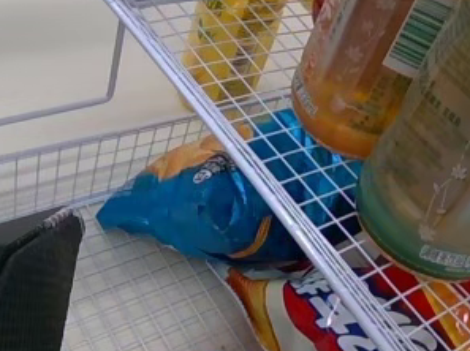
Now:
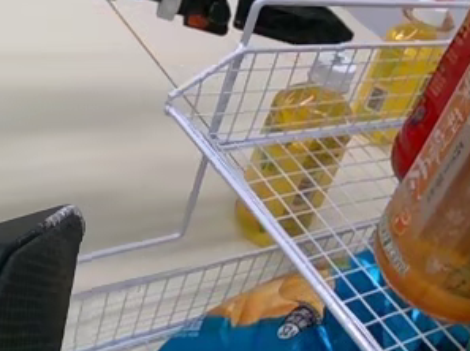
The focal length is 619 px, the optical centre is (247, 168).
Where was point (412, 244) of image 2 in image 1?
[318, 85]
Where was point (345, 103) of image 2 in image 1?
out of view
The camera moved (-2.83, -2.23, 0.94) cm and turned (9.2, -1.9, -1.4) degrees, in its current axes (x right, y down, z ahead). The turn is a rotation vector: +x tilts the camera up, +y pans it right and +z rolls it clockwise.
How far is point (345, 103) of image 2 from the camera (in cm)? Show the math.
In image 1: out of view, so can't triangulate
Depth by eye ≈ 40.2 cm
